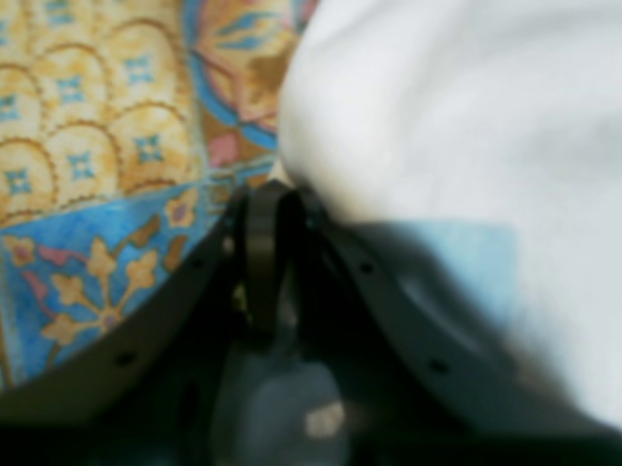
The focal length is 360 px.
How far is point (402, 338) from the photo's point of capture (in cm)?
6.5

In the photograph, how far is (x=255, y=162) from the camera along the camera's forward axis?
11.8cm

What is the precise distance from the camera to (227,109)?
11.6 centimetres

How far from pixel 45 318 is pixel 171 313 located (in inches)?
4.10

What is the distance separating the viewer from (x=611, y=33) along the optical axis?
10.2 centimetres

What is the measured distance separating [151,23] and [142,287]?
0.307 ft

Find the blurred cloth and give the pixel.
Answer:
(479,130)

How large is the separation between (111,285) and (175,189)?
4.5 cm

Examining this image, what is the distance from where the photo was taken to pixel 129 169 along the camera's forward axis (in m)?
0.12

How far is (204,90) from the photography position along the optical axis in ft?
0.39

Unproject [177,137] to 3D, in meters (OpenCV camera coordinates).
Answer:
(-0.047, -0.033, 0.120)

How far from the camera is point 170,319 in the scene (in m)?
0.07

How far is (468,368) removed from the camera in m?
0.06

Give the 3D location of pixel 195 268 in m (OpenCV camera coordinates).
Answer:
(-0.027, 0.008, 0.081)

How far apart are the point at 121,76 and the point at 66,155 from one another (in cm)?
3.6
